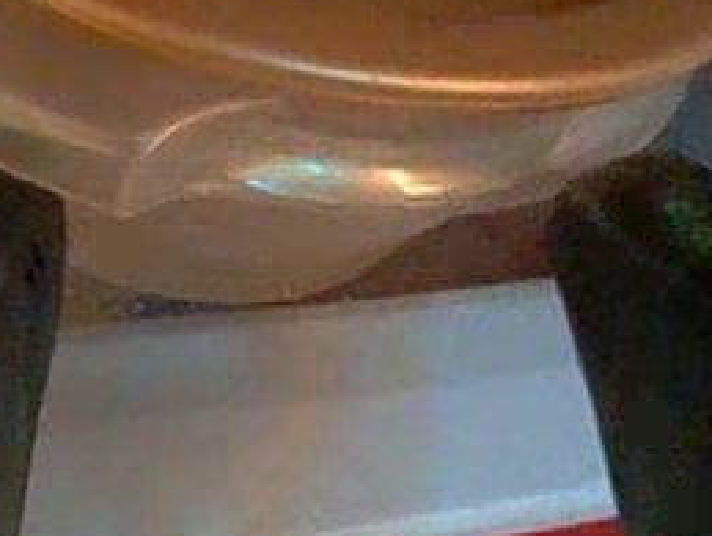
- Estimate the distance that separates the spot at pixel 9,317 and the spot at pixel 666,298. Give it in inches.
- 1.8in
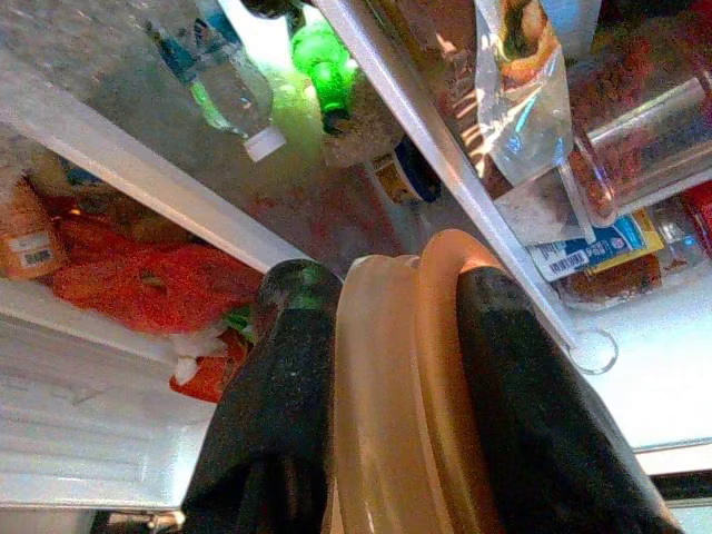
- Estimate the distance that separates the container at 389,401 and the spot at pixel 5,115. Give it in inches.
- 8.1in
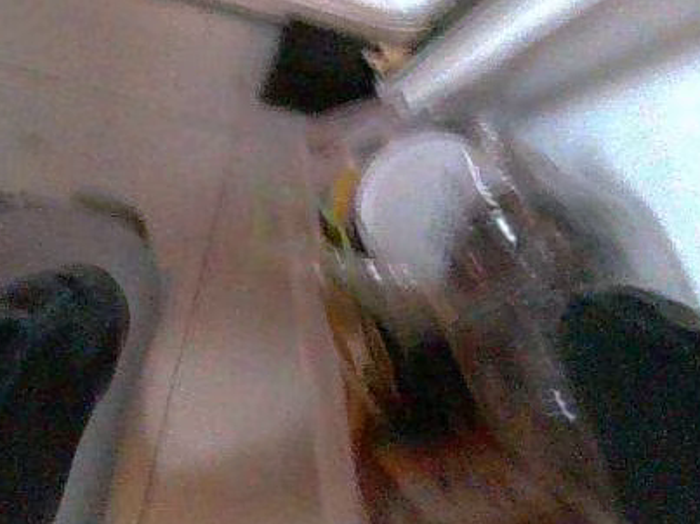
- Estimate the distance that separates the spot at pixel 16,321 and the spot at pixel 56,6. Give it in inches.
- 20.2in
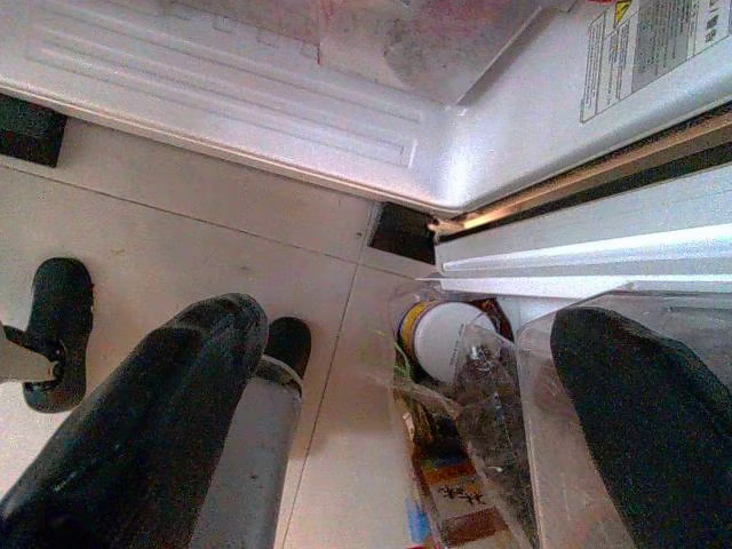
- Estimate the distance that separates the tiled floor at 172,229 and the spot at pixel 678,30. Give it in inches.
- 22.6in
